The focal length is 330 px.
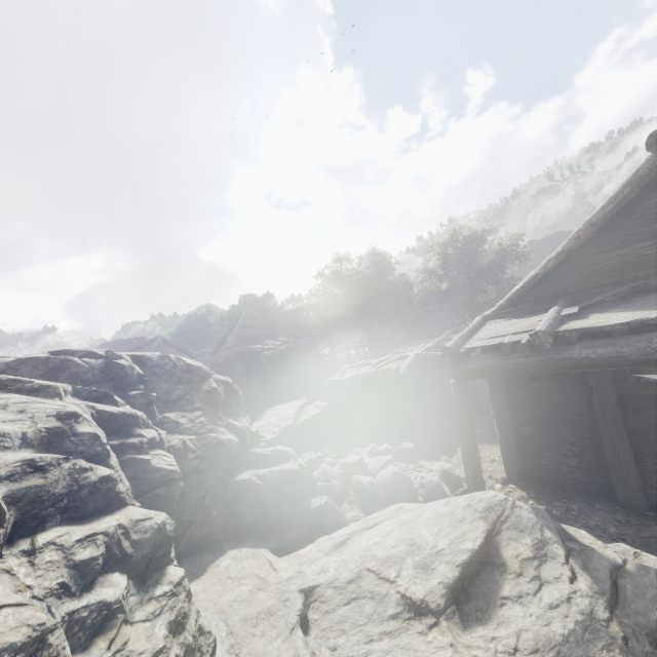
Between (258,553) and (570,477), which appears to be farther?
(570,477)

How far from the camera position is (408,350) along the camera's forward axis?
1972 centimetres

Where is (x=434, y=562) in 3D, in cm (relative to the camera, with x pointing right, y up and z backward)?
(169, -372, -524)

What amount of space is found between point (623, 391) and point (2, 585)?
10309 millimetres

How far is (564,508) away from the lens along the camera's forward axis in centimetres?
802

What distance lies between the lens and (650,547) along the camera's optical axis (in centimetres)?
642

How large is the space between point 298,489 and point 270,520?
120cm

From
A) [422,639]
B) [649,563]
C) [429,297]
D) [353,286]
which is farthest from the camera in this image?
[353,286]

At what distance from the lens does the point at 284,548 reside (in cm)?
719

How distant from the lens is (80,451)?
10.3 ft

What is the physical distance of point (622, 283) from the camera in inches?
293

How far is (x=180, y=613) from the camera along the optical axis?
9.11 ft

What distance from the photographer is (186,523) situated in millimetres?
5891

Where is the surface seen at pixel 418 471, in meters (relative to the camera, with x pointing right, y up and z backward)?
(2.84, -4.53, -10.40)

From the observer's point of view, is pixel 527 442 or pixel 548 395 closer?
pixel 548 395

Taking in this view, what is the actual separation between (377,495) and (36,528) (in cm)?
824

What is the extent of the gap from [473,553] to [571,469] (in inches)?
215

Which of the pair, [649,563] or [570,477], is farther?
[570,477]

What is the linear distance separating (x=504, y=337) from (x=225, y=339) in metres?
22.6

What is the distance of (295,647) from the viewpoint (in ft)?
12.8

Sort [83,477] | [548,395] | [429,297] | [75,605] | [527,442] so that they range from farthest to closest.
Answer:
[429,297]
[527,442]
[548,395]
[83,477]
[75,605]

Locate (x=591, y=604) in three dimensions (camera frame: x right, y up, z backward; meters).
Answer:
(3.60, -3.77, -4.49)

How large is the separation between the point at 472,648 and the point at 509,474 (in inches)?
258
